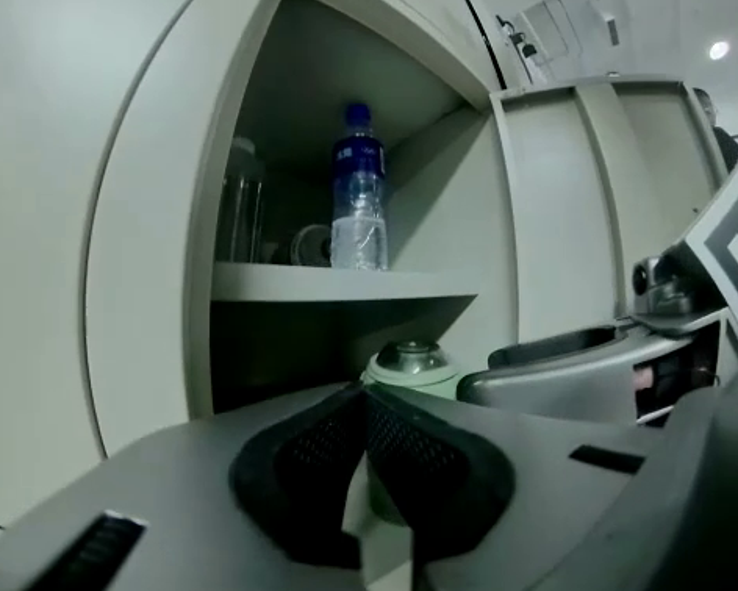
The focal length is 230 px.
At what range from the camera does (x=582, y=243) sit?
0.173 m

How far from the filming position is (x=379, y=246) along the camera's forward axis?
0.837ft

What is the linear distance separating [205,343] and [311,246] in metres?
0.252

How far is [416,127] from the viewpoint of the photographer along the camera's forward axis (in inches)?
11.77

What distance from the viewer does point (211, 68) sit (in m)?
0.052

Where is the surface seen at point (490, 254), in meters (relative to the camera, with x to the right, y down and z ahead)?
(0.133, -0.043, 0.239)

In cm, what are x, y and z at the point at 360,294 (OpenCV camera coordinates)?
(-0.6, 0.0, 16.0)

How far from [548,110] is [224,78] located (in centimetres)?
29.9

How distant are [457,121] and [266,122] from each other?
27.0 centimetres

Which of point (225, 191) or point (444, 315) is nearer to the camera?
point (225, 191)

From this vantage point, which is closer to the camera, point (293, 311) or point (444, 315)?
point (444, 315)

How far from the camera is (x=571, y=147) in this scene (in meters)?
0.165

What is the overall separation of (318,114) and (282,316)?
0.360 m

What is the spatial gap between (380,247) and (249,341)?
0.322 metres

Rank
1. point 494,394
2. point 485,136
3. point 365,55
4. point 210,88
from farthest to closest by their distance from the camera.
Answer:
point 485,136 > point 365,55 > point 494,394 > point 210,88

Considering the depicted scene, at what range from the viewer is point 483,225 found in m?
0.243

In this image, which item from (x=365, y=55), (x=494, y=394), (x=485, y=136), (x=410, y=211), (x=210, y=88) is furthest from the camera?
(x=410, y=211)

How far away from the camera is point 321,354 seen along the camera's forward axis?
507 mm

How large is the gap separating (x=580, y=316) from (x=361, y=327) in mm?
342

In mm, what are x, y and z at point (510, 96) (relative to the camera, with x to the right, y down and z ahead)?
(158, -214, 181)

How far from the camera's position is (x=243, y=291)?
116 millimetres

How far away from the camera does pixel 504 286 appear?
22.8 cm

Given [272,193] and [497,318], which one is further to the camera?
[272,193]
